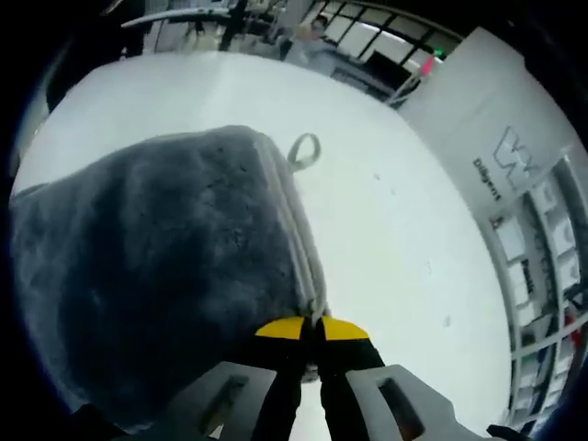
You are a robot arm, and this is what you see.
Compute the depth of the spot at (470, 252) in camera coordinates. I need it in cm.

36.1

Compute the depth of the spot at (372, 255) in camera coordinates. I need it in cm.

18.4

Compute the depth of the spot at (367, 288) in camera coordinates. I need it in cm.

16.1

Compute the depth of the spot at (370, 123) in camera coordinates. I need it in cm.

40.6

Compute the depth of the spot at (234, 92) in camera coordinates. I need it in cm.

23.0

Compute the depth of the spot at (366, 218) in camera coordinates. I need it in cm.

20.7

